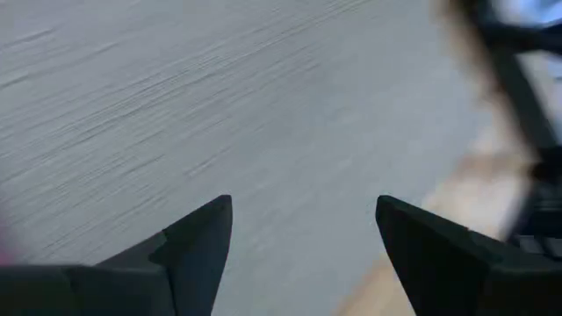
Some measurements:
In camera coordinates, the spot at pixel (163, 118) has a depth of 213 mm.
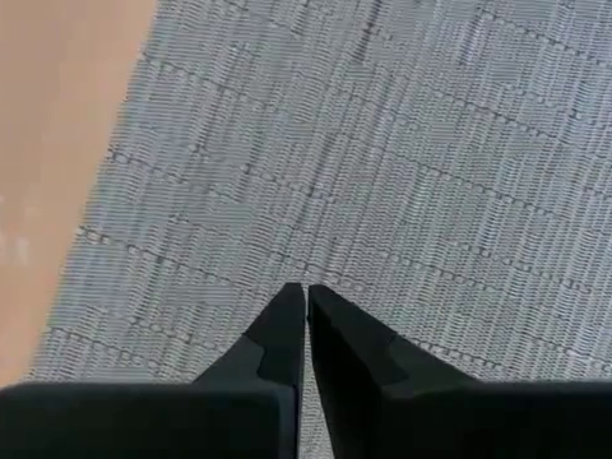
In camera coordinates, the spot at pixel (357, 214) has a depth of 140 mm.
